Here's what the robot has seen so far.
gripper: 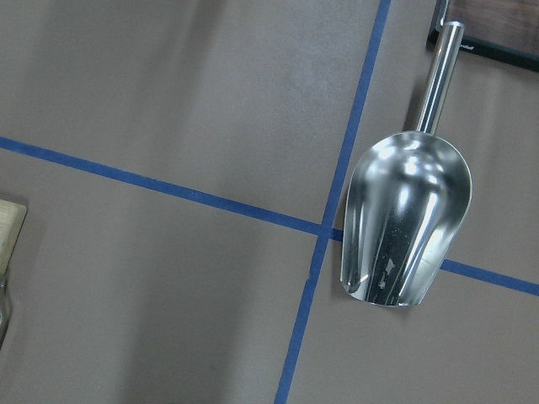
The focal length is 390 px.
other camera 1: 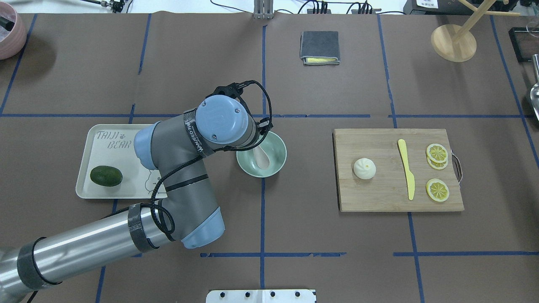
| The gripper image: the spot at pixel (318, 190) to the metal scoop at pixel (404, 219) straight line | 0.079 metres |
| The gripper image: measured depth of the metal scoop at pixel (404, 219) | 0.312 metres |
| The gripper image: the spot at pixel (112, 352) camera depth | 0.331 metres |
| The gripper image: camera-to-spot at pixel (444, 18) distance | 0.360 metres |
